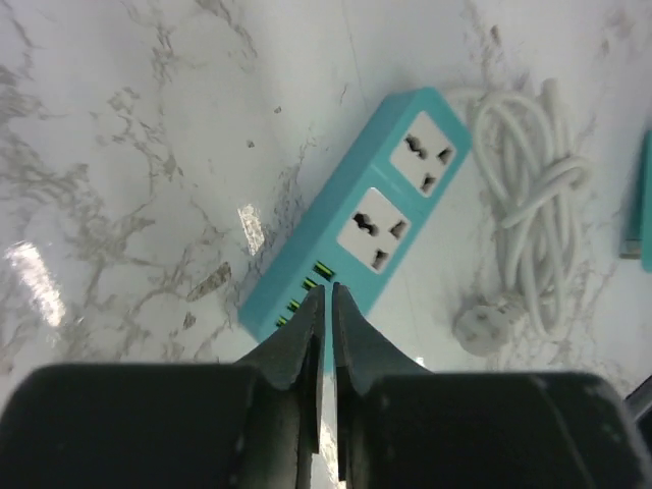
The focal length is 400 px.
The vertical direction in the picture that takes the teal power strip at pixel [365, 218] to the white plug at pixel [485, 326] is down.
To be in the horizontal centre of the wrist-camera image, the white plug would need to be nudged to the left.
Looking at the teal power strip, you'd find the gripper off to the left in this shot.
